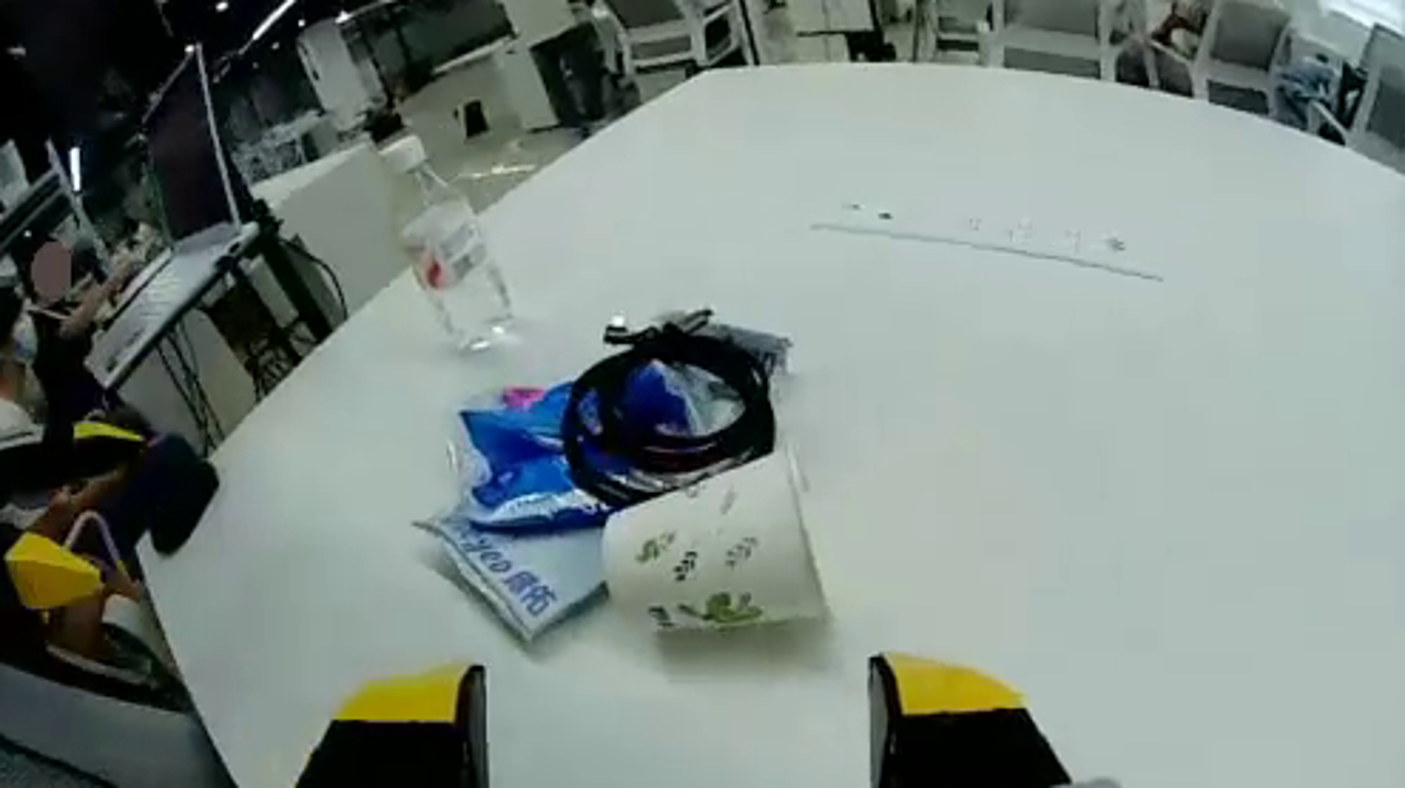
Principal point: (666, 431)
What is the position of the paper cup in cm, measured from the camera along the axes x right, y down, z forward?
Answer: [1.5, 4.8, 21.1]
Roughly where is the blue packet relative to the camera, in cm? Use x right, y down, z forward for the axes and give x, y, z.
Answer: [-8.3, 3.9, 30.9]
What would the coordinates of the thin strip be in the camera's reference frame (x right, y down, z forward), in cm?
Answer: [24.0, -12.7, 39.7]
